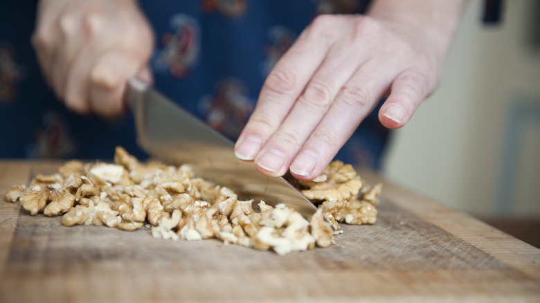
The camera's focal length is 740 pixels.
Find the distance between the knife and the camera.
~49.5 cm
